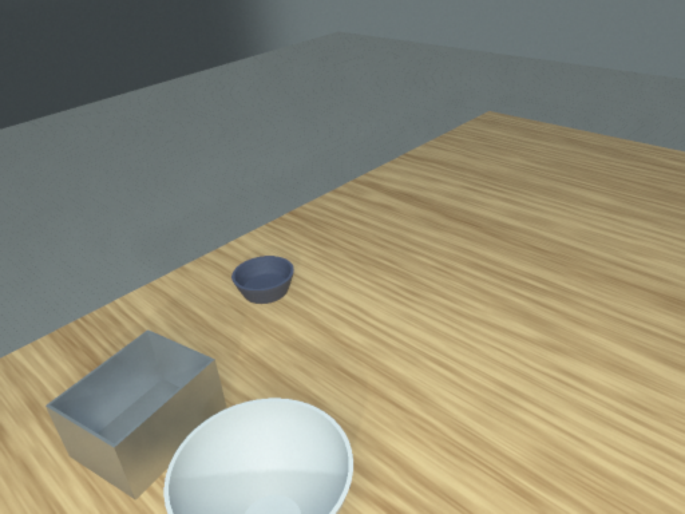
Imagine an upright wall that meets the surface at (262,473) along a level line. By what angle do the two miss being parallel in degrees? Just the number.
41
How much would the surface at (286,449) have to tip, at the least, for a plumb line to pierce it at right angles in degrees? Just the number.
54
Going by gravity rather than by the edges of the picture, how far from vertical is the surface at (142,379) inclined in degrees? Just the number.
0
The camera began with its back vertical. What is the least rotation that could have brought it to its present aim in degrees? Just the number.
32
